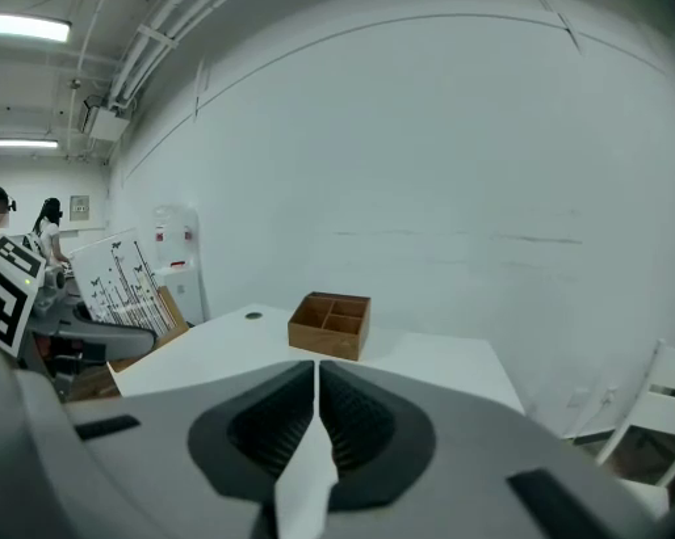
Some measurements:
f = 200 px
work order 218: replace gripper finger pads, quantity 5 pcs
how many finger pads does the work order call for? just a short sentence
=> the work order calls for 5 pcs.
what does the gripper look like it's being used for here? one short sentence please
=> it seems to be reaching over a white table towards a brown compartment box, maybe to pick something up or put something in it.
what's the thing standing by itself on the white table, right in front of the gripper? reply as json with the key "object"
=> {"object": "brown organiser box with compartments"}
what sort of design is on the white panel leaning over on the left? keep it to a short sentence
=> it has thin dark stems with some red ones, and little butterfly-like shapes.
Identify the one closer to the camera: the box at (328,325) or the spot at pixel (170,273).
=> box at (328,325)
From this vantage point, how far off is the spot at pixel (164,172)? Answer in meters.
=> 1.328
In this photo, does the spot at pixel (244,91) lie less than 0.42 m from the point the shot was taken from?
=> No.
